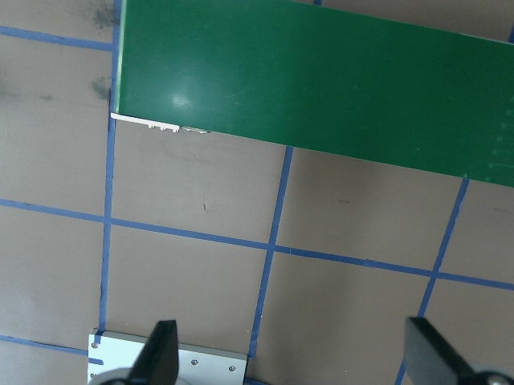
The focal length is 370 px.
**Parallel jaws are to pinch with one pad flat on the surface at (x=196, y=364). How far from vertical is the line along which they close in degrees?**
1

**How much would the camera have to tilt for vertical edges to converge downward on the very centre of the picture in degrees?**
16

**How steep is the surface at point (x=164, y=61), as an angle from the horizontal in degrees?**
2

